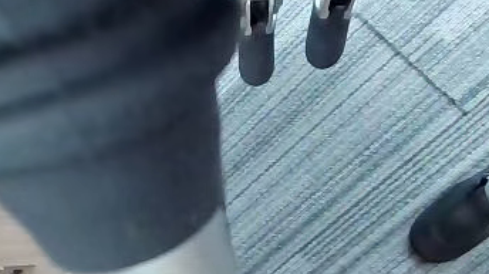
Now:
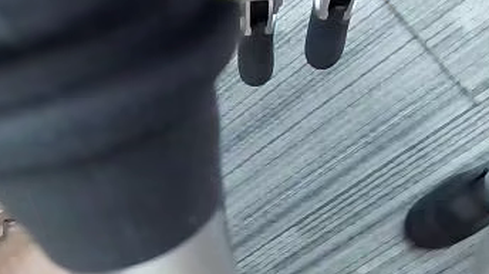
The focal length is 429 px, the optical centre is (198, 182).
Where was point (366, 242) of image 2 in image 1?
[372, 261]
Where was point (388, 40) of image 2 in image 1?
[372, 58]
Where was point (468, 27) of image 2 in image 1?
[448, 39]
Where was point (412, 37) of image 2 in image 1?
[395, 54]
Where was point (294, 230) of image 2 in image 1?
[300, 256]
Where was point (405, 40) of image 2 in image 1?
[388, 57]
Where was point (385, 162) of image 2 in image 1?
[382, 179]
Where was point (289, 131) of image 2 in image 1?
[282, 156]
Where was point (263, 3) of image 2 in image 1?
on the gripper
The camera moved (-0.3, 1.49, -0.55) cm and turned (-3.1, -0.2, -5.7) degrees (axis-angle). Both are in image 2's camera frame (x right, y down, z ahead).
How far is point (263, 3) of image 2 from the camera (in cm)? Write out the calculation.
Same point in image 1: it moves with the camera, so can't triangulate
Estimated depth ≈ 17.9 cm
